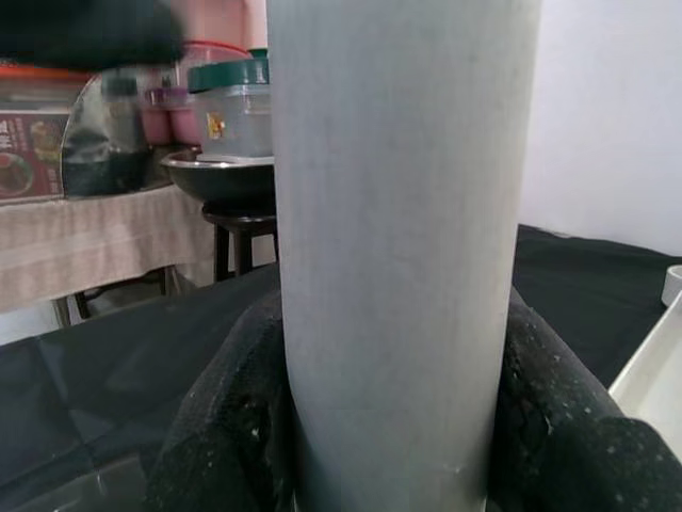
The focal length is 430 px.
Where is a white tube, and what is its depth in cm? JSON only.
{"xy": [401, 96], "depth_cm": 4.9}
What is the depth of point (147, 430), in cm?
25.8
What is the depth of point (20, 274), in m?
0.616
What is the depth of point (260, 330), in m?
0.071
